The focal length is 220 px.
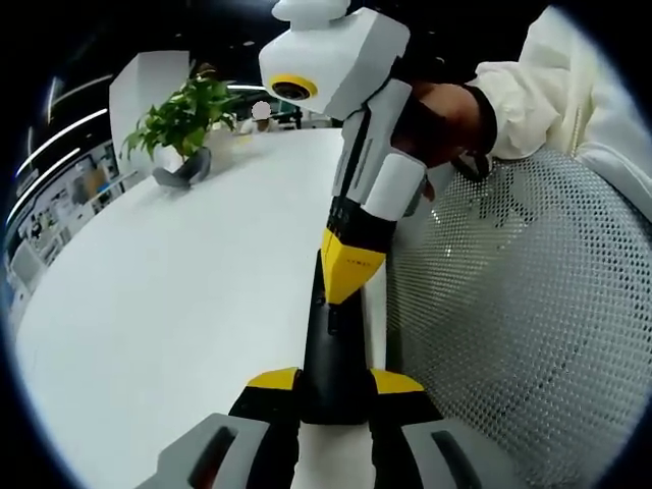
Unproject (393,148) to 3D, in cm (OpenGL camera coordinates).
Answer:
(2.4, 4.8, -8.1)

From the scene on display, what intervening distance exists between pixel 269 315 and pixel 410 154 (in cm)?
14.7

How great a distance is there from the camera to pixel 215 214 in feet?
0.977

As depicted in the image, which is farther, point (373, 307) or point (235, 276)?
point (235, 276)

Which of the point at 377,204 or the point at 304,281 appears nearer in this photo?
the point at 377,204

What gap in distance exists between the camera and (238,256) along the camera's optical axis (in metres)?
0.218

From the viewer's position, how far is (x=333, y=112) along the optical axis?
114 millimetres

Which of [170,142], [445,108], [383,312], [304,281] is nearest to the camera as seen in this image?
[445,108]

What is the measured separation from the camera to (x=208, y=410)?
0.096 metres

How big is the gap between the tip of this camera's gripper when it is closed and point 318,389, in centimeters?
3.2

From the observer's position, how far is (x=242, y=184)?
39.3 centimetres

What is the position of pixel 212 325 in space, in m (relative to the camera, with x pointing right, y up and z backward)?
(-0.102, -0.053, -0.150)

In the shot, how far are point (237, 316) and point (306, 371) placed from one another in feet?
0.270

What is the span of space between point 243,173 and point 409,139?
1.578ft

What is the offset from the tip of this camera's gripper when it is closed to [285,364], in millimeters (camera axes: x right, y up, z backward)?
(-31, -19, -5)

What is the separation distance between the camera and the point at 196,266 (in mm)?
205

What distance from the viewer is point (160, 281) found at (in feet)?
0.606

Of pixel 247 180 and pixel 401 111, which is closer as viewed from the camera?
pixel 401 111

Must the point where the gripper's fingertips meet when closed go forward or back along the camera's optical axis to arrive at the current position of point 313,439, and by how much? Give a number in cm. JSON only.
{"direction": "back", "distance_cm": 3.4}

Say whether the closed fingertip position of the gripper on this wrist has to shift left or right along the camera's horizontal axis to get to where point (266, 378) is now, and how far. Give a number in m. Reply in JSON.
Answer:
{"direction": "left", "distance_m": 0.030}

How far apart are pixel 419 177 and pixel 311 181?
0.328m

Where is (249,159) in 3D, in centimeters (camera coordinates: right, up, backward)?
(-27.7, 31.9, -58.5)

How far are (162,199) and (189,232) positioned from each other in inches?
11.34

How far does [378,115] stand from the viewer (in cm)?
8.2

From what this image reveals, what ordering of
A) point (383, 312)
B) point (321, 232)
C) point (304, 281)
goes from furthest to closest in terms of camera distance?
point (321, 232), point (304, 281), point (383, 312)

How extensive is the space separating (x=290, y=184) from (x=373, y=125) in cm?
31.3

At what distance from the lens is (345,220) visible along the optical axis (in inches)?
4.24
